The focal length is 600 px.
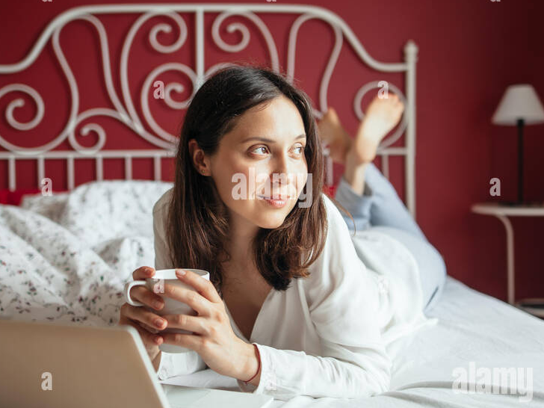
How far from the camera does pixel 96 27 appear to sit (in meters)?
2.59

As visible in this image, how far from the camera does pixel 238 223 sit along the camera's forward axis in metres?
1.05

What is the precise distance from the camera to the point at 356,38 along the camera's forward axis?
8.63ft

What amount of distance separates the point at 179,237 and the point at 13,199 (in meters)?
1.59

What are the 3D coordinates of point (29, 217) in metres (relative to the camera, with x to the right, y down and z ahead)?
(-0.68, 0.04, 1.68)

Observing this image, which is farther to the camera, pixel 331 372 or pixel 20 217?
pixel 20 217

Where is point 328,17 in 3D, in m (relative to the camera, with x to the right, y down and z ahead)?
(0.24, -0.80, 2.60)

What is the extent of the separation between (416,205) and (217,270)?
1760 millimetres

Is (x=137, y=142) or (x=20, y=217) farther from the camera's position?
(x=137, y=142)

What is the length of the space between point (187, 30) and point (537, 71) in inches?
60.8

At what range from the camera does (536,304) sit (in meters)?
2.42

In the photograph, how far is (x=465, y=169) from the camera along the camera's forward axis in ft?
8.80

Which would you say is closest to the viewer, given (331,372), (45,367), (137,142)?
(45,367)

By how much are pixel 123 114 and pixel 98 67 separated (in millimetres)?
237

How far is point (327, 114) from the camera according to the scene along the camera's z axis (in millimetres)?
2260

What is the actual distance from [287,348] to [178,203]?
1.05 ft

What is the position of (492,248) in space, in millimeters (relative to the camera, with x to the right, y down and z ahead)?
(993, 201, 2708)

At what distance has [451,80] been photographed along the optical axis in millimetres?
2667

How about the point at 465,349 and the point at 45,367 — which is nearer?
the point at 45,367

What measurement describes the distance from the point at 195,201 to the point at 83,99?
5.66 ft

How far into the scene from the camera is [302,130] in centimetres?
97

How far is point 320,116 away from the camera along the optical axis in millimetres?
2522

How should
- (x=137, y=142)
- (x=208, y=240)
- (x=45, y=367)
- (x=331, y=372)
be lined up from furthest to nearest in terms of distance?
(x=137, y=142), (x=208, y=240), (x=331, y=372), (x=45, y=367)
